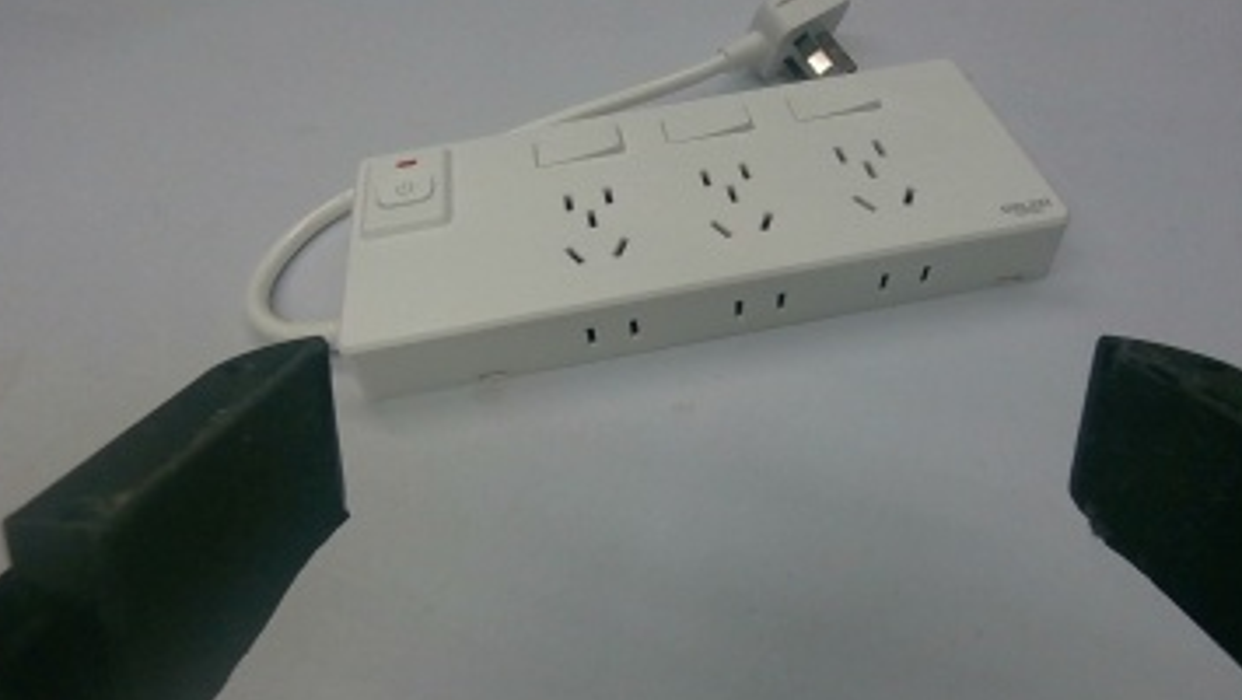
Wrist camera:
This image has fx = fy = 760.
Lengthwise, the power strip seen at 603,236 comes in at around two hundred eleven millimetres.
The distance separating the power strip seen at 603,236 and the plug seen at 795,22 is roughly one hundred twenty-two millimetres.
